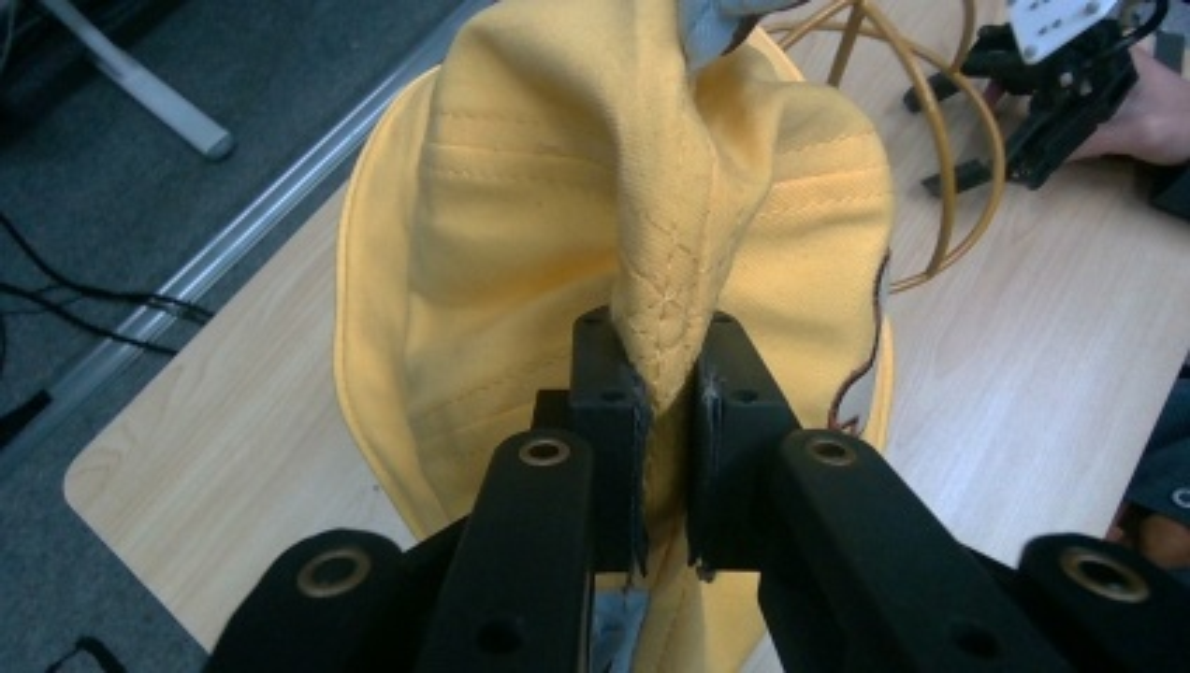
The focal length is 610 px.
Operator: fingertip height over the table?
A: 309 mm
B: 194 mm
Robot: A
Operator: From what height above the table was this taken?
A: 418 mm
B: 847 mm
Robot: A
